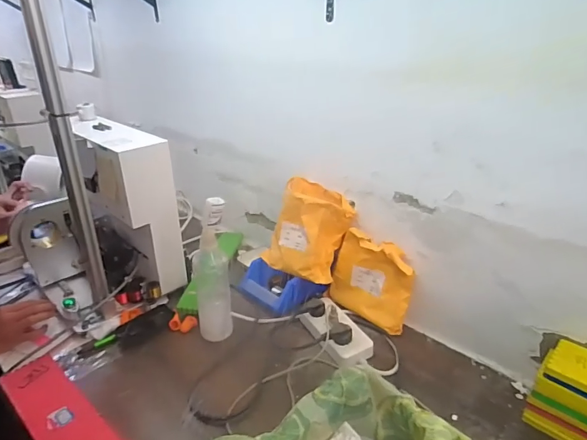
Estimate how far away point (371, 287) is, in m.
0.786
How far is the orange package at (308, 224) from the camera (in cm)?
85.3
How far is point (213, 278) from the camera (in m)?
0.710
